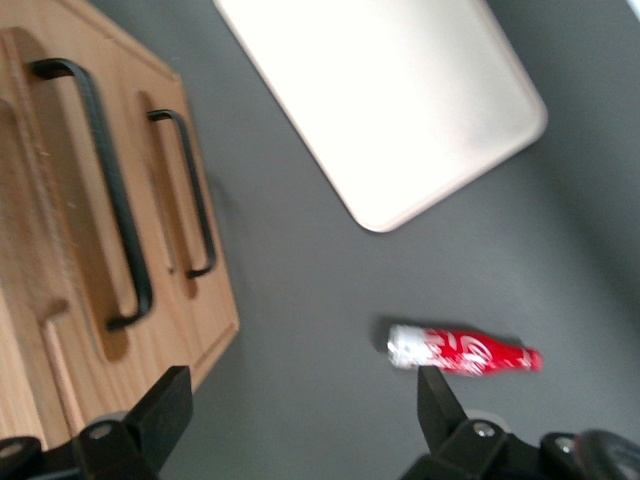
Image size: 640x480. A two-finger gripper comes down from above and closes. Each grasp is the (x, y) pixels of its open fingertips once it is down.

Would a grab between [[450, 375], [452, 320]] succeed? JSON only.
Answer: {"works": true}

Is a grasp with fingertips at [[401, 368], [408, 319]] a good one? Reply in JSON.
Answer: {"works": false, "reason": "off_balance"}

